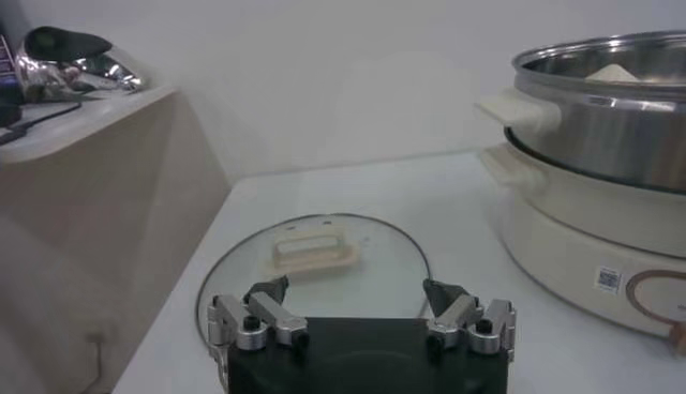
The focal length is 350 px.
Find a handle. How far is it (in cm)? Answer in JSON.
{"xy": [527, 114], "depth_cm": 29.2}
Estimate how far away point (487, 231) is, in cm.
47.7
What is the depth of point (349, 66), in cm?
63.4
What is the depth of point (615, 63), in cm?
41.5
